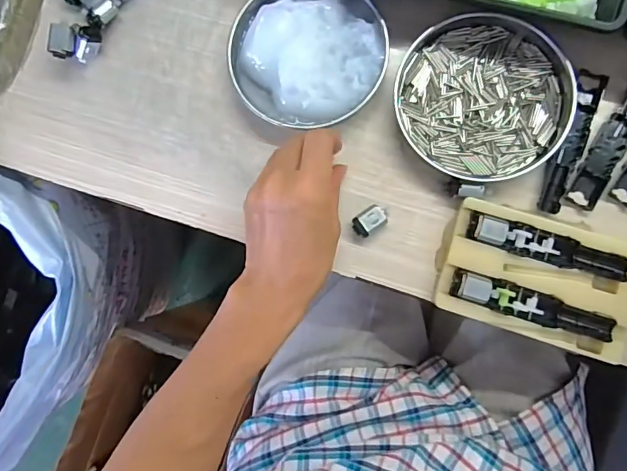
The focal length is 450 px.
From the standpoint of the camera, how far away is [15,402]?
0.421m

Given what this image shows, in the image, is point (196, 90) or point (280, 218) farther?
point (196, 90)

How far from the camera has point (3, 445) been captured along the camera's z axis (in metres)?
0.409

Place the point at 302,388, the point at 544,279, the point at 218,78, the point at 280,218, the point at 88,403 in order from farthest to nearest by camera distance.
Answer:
the point at 88,403 > the point at 302,388 > the point at 218,78 > the point at 544,279 > the point at 280,218

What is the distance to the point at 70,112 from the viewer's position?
1.319 ft

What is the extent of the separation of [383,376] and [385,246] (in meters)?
0.158

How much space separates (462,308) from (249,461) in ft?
0.815

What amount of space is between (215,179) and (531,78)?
27.9cm

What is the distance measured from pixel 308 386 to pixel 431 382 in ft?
0.409

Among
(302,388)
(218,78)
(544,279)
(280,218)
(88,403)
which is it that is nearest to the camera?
(280,218)

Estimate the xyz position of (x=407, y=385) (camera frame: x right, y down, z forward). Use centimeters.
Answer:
(9.2, 14.5, 46.0)

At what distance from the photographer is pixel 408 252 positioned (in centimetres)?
37.7

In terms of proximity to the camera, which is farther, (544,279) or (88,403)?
(88,403)

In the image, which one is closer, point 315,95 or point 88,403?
point 315,95

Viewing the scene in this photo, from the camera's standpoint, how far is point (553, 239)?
1.128 ft

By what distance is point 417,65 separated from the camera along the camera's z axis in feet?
1.213

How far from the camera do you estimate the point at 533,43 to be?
0.359 m

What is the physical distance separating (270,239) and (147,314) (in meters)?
0.588

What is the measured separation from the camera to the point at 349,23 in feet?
1.206

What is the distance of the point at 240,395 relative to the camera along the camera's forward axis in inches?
12.78

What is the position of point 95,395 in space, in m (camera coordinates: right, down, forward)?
(-0.323, 0.234, 0.699)

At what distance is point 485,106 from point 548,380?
10.23 inches

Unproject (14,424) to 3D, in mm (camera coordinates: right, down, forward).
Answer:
(-256, 160, 407)
